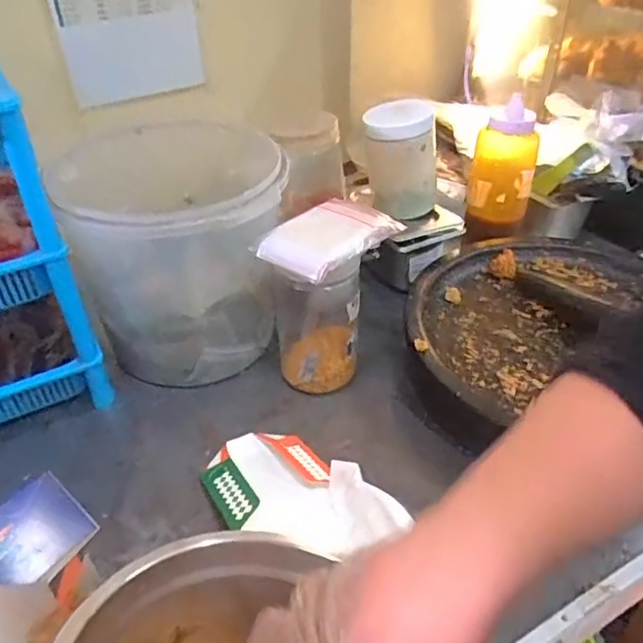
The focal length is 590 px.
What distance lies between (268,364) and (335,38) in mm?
634

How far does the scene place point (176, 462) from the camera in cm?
60.1

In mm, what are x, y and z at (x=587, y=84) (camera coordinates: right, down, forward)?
(411, -366, 911)

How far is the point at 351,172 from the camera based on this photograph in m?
1.024

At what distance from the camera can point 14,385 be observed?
2.018 feet

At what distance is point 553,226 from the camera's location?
91.3cm

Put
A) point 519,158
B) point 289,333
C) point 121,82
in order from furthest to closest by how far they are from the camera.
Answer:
point 121,82 → point 519,158 → point 289,333

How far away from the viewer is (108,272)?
23.11 inches

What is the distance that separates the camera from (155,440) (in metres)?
0.619

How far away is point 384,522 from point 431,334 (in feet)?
0.826

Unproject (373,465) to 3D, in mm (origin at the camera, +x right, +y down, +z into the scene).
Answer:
(53, 145, 594)

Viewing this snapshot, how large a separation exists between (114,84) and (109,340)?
46.2 centimetres

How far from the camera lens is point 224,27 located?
115.2 centimetres

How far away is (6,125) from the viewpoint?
476 millimetres

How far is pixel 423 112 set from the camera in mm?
744

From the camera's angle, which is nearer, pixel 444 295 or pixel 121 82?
pixel 444 295

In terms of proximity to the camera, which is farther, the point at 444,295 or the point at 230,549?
the point at 444,295

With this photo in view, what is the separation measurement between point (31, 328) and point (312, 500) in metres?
0.404

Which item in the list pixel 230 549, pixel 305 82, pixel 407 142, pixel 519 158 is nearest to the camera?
pixel 230 549

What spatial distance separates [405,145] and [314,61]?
445 mm

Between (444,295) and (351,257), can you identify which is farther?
(444,295)

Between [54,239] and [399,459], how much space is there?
39.3cm

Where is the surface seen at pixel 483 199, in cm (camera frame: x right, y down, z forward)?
(22.4, -16.8, 81.6)
